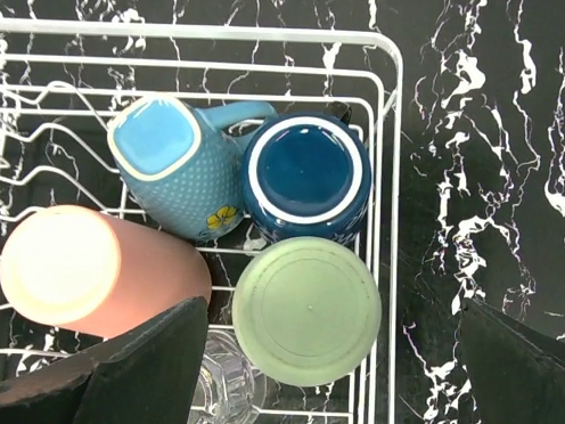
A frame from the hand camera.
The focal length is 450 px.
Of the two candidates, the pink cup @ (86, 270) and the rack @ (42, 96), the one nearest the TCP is the pink cup.
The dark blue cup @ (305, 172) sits 0.147 m from the gripper's fingertips.
